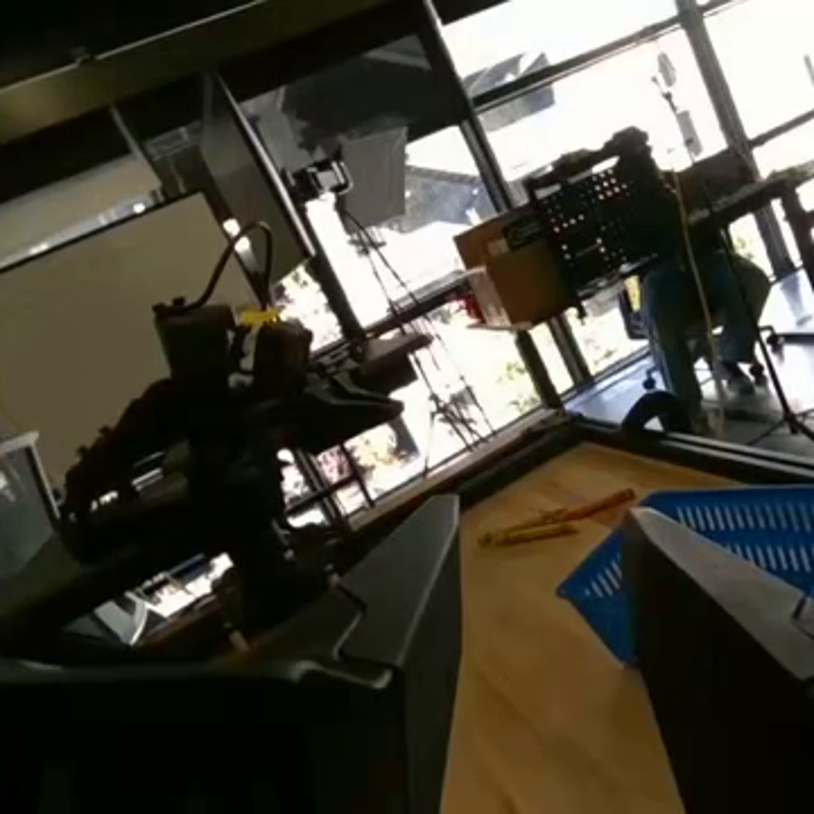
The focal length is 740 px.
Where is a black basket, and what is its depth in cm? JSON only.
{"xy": [604, 204], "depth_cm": 264.4}
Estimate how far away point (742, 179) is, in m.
2.94
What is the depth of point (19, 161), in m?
2.94
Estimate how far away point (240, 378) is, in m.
0.66
